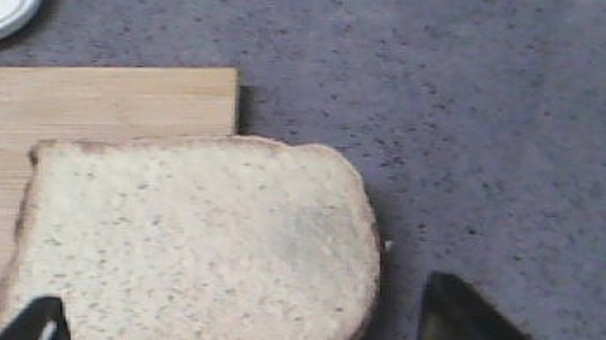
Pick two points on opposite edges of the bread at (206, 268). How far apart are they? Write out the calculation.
Physical size ≈ 13.5 cm
Edges: (7, 268), (377, 268)
Size in pixels = 377 - 7 = 370 px
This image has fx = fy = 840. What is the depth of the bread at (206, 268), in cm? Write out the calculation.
Depth = focal length · physical size / size in pixels = 840 · 13.5 / 370 = 30.6 cm
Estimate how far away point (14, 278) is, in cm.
30.8
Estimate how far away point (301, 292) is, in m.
0.30
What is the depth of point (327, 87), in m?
0.42
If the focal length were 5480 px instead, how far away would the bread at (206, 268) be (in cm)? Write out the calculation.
Depth = focal length · physical size / size in pixels = 5480 · 13.5 / 370 = 199.9 cm
